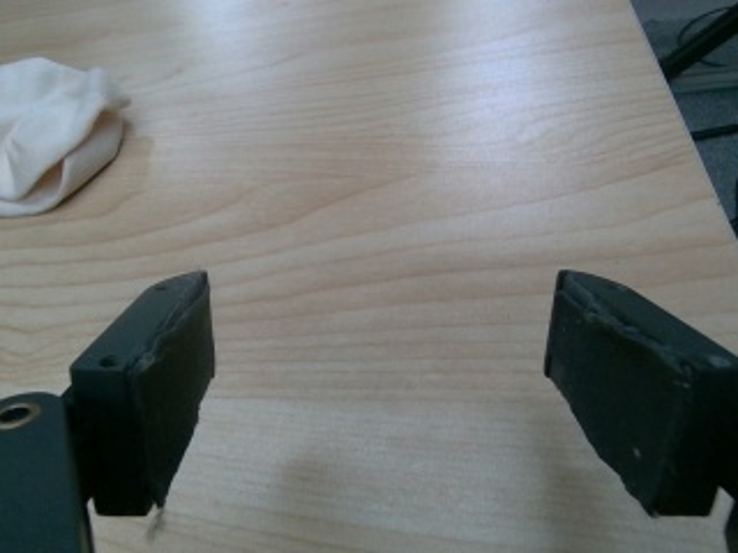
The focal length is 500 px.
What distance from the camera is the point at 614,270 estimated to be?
5.51 inches

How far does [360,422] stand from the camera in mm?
124

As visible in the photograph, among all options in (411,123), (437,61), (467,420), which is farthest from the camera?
(437,61)

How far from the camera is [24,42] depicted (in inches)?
12.98

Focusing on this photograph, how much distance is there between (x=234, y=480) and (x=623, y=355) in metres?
0.091

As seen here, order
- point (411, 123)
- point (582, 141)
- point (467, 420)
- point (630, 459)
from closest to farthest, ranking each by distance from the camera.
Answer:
point (630, 459) → point (467, 420) → point (582, 141) → point (411, 123)

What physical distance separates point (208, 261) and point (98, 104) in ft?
0.331

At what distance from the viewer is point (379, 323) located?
0.141 meters

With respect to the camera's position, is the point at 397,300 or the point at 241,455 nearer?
the point at 241,455

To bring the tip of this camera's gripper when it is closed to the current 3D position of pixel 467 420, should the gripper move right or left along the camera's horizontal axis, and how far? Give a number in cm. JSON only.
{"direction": "right", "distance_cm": 2.1}

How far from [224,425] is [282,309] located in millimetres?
37

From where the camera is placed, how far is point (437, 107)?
7.88 inches

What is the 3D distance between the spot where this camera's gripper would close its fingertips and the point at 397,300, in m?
0.033

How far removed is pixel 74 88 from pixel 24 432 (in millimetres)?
215

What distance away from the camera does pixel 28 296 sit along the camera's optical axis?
17.1 centimetres

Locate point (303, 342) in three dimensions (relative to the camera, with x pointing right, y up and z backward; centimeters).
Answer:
(-1.9, -1.9, -14.1)

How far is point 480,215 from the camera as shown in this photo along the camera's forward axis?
0.160 m

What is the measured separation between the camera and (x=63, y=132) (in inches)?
8.08

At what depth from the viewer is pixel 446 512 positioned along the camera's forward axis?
109 millimetres

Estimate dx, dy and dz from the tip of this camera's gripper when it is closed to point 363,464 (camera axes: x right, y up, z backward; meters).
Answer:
(-0.004, -0.038, -0.005)

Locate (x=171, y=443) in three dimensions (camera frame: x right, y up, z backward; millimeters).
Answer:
(-30, -26, -75)

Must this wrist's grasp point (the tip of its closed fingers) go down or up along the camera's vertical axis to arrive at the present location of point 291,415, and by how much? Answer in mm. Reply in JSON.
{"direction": "down", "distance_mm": 29}

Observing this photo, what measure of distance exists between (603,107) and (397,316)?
0.113m

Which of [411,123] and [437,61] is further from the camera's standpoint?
[437,61]

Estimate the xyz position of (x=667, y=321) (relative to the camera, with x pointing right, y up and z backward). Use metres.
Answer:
(0.044, -0.007, -0.077)

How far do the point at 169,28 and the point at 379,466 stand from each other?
0.293 metres

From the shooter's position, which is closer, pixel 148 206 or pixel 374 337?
pixel 374 337
